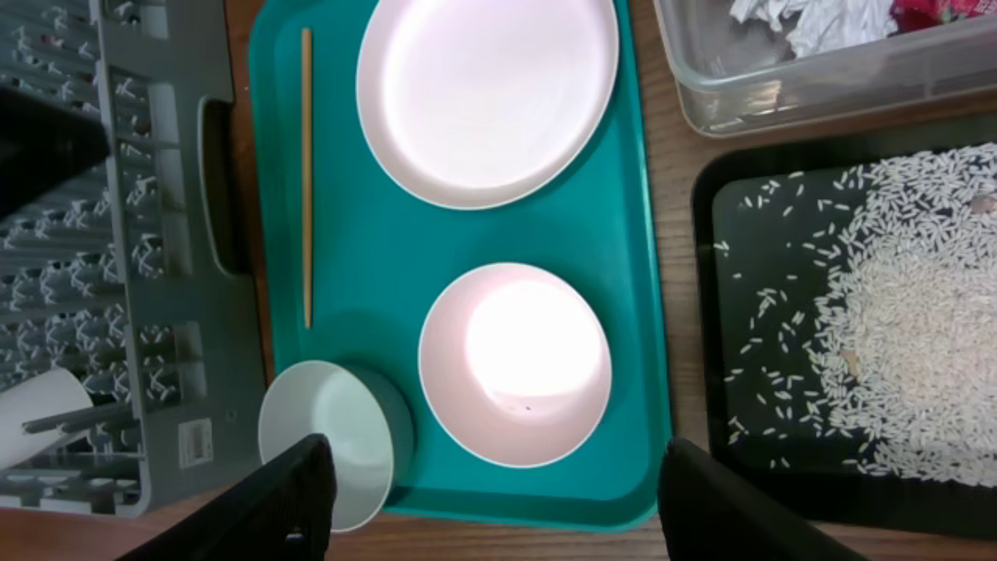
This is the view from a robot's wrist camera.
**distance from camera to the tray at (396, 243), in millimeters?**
379

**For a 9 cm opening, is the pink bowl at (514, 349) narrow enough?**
nope

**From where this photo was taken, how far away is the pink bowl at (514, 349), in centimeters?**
33.6

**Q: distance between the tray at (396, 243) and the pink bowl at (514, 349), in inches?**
4.8

